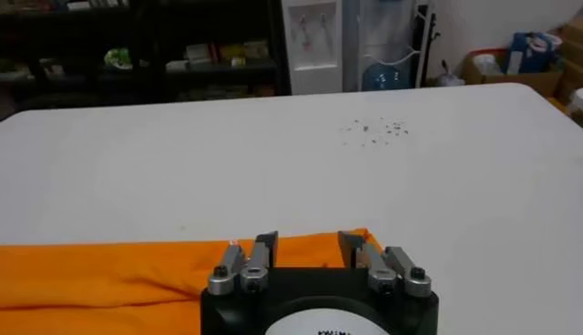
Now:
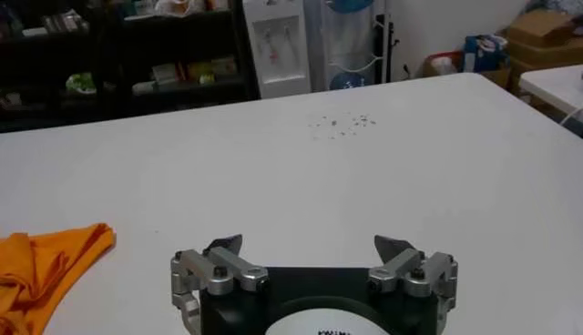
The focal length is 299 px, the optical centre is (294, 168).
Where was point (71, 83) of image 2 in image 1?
[109, 57]
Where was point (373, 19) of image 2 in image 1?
[415, 9]
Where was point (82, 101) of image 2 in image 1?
[118, 75]
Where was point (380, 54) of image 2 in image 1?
[418, 47]
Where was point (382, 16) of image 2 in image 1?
[424, 7]
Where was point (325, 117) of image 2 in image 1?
[357, 122]
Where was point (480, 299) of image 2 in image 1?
out of view
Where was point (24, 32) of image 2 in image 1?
[69, 5]
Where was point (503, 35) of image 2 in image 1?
[557, 33]
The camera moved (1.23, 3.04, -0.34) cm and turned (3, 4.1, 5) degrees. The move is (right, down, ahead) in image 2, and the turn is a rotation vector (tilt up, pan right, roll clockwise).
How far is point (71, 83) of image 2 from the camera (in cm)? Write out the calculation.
Match in image 1: (109, 57)
Lens distortion: small
Without the rotation = (109, 57) rotated by (-3, -4.1, -5) degrees = (73, 87)
Parallax in y = 87 - 83 = 4 px, too small to triangulate
Depth by eye ≈ 173.0 cm
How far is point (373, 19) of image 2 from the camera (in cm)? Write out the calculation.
Match in image 1: (415, 9)
Lens distortion: small
Without the rotation = (415, 9) rotated by (-3, -4.1, -5) degrees = (375, 24)
Parallax in y = 24 - 19 = 5 px, too small to triangulate
Depth by eye ≈ 181.2 cm
